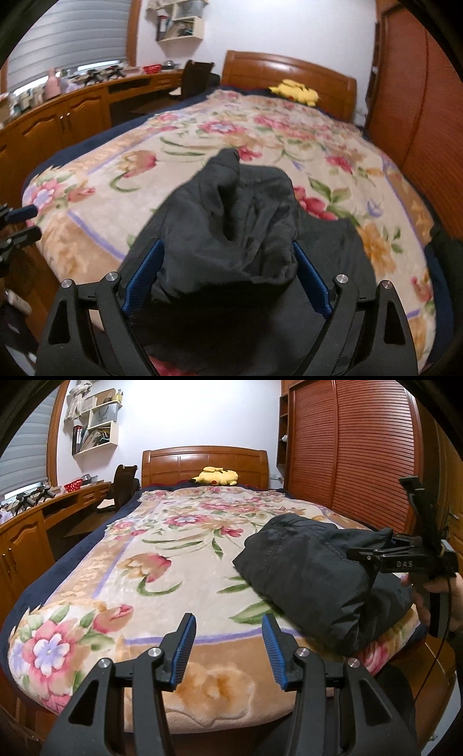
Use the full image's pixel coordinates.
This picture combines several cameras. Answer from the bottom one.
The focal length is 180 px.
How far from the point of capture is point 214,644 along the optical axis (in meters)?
0.232

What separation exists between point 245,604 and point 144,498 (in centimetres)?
141.6

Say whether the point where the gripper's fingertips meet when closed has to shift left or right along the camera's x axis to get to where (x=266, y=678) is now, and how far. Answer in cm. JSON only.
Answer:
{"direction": "right", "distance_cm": 4.6}

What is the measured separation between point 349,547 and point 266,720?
24.9 centimetres

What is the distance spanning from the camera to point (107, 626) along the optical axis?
0.236m

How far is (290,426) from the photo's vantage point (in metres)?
1.314

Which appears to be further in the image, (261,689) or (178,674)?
(261,689)

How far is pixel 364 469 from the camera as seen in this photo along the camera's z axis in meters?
0.743

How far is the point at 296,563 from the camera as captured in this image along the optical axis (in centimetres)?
26.2

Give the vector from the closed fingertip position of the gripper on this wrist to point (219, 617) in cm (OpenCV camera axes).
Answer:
(-1.7, 4.0, 15.6)

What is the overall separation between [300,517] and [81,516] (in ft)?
5.591

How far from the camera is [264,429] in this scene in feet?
5.390

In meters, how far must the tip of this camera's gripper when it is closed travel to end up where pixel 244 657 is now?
0.115

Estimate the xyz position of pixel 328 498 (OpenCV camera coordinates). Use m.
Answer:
(0.765, -0.578, 1.149)

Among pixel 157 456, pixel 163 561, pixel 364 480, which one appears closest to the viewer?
pixel 163 561

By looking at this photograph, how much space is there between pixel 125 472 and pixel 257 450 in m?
1.500

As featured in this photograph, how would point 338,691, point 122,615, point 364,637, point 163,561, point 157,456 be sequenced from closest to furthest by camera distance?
point 338,691, point 364,637, point 122,615, point 163,561, point 157,456

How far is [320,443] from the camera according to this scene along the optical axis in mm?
1045

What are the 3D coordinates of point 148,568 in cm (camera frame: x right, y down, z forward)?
(-20.7, -1.1, 41.7)

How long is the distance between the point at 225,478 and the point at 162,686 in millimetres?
1832

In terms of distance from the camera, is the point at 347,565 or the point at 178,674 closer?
the point at 178,674

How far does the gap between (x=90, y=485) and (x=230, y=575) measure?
1.934 m

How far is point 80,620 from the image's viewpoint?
0.236m

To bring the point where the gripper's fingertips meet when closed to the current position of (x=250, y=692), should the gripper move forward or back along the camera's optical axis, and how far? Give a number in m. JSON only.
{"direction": "forward", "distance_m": 0.044}

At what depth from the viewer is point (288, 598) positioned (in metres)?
0.270

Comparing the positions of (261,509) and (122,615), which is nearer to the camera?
(122,615)

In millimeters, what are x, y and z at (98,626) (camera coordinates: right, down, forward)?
(-225, 93, 232)
